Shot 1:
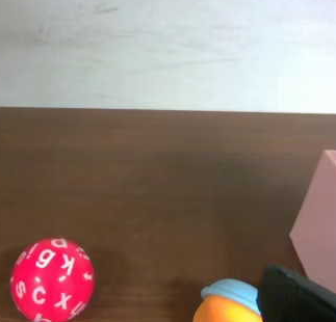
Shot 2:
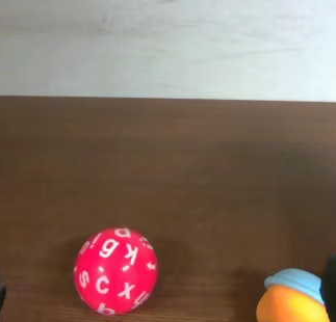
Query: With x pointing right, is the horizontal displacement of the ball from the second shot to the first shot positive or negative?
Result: negative
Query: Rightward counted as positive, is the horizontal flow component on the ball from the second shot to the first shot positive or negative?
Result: negative
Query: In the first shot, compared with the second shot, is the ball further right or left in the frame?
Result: left
